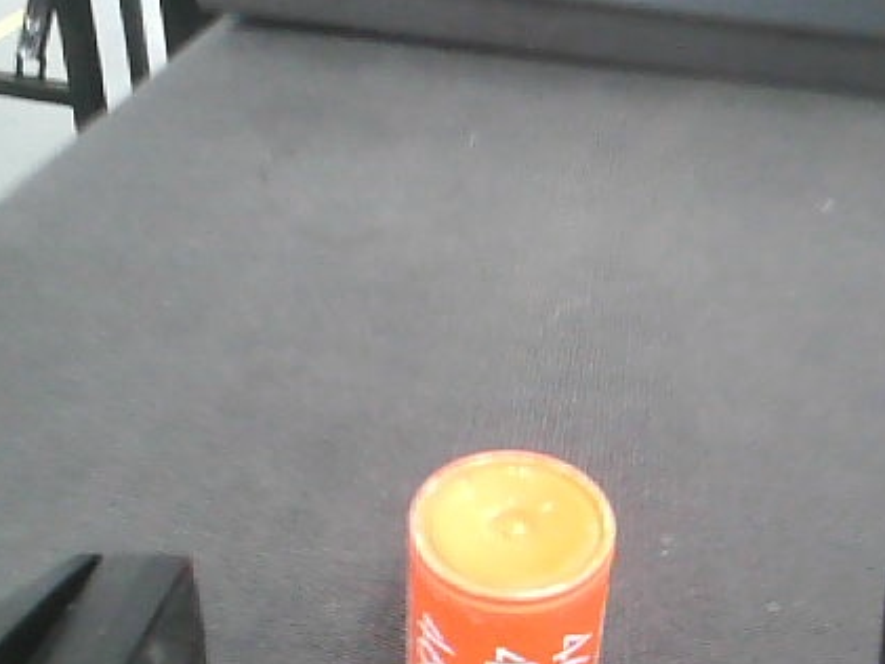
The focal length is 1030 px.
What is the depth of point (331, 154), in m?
0.55
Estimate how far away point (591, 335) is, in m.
0.43
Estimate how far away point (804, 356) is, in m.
0.43
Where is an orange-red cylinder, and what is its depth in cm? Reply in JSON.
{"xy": [507, 637], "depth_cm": 21.2}
